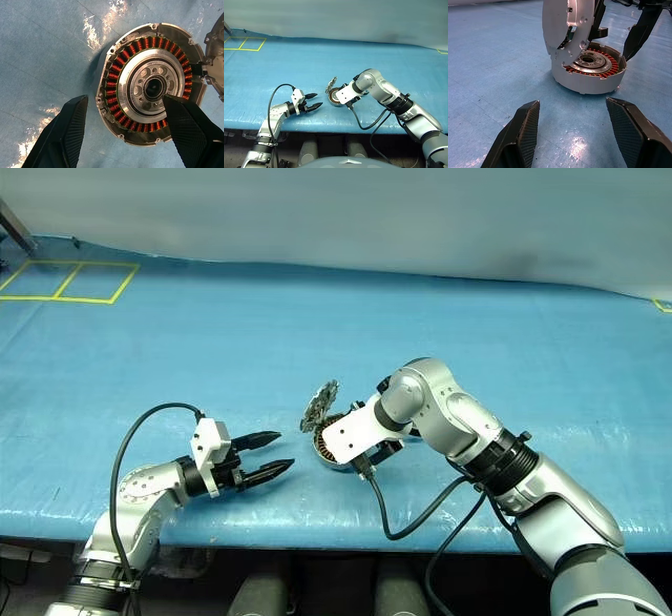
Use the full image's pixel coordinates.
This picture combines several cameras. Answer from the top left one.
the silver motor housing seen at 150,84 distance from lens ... 0.117 m
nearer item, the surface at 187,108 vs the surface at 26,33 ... The surface at 187,108
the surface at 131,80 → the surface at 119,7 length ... 0.069 m
